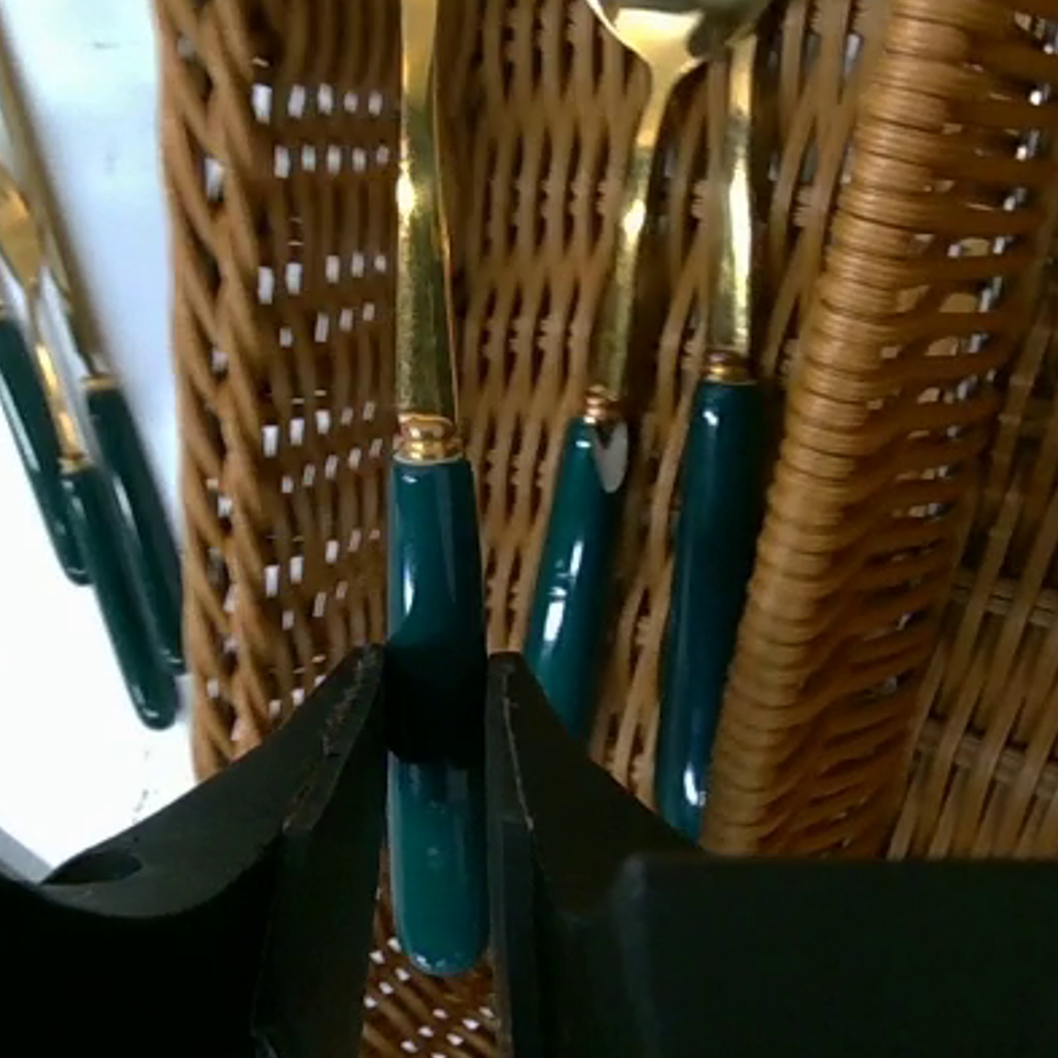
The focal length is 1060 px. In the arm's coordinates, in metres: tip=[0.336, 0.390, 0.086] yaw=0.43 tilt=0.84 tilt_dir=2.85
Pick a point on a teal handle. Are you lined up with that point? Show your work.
Teal handle: pixel (434, 682)
Where the gripper would land if it went straight down: (634, 570)
Offset right in the image ~ 0.007 m (measured in the arm's xy plane; from this camera angle, the point appears left of the landing spot)
Offset up in the image ~ 0.004 m
Image right, in the arm's axes = (cos(yaw), sin(yaw)) = (cos(0.43), sin(0.43)) = (0.909, 0.417)
Image up, in the arm's axes = (-sin(yaw), cos(yaw)) = (-0.417, 0.909)
Move = offset right * image right + offset up * image up = 0.007 * (0.909, 0.417) + 0.004 * (-0.417, 0.909) = (0.005, 0.007) m
Target = tip + move = (0.336, 0.390) + (0.005, 0.007) = (0.341, 0.397) m
Length of the move = sqrt(0.005**2 + 0.007**2) = 0.009 m
Lined up (within 0.02 m)? 0.009 < 0.02, so yes
